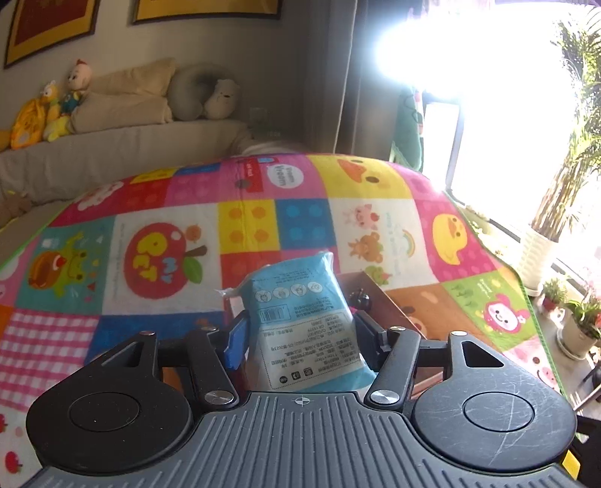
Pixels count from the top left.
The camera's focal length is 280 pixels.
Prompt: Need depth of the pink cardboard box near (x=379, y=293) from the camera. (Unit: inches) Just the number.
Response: 14.3

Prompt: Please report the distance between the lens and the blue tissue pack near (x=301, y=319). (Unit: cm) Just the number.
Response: 12.7

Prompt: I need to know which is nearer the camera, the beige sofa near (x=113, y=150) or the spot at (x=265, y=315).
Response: spot at (x=265, y=315)

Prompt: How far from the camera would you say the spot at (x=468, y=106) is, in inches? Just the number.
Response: 82.0

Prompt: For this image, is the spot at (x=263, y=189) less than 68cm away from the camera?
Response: yes

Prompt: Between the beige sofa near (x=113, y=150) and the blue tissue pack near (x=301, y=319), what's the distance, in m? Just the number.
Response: 1.145

